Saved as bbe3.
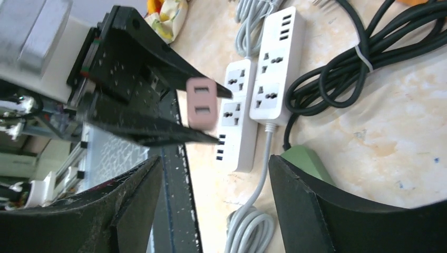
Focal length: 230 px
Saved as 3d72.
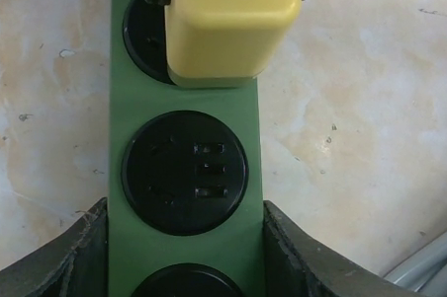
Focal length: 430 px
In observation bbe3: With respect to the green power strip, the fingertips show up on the left side of the frame.
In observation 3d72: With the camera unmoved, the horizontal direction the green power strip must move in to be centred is right.
